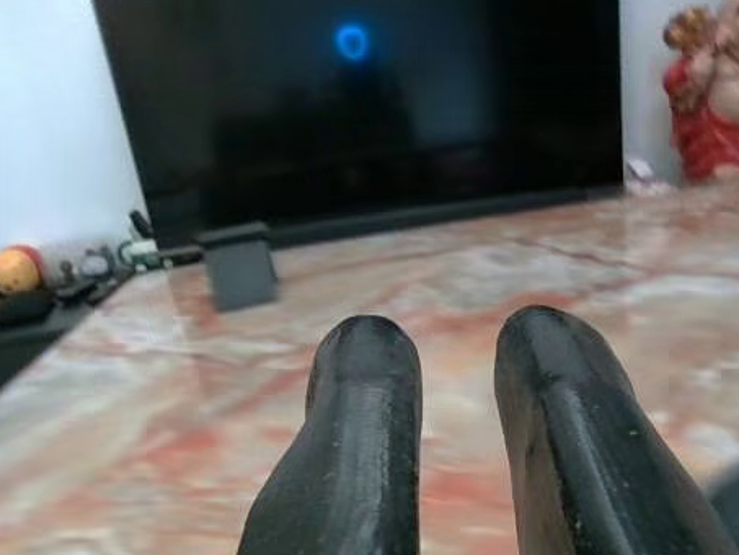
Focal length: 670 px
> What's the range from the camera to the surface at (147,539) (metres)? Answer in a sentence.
The distance between the lens and the surface at (147,539) is 0.33 m.
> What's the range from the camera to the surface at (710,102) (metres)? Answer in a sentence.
The distance between the lens and the surface at (710,102) is 1.41 m.
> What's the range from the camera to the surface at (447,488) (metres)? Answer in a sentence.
The distance between the lens and the surface at (447,488) is 0.33 m.
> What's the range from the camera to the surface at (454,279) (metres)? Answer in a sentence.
The distance between the lens and the surface at (454,279) is 0.67 m.
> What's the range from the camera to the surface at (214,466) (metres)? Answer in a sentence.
The distance between the lens and the surface at (214,466) is 0.39 m.
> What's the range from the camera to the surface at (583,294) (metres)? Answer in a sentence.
The distance between the lens and the surface at (583,294) is 0.56 m.
